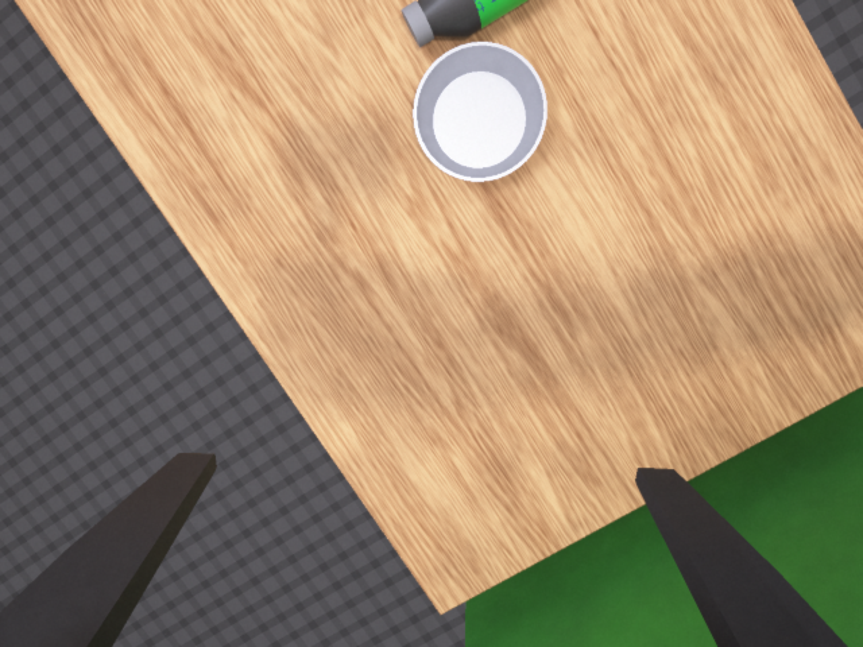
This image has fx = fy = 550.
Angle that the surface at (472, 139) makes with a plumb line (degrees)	90 deg
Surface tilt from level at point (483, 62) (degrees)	63 deg
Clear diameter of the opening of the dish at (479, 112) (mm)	100 mm
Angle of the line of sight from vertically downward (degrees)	10 deg
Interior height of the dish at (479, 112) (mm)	28 mm
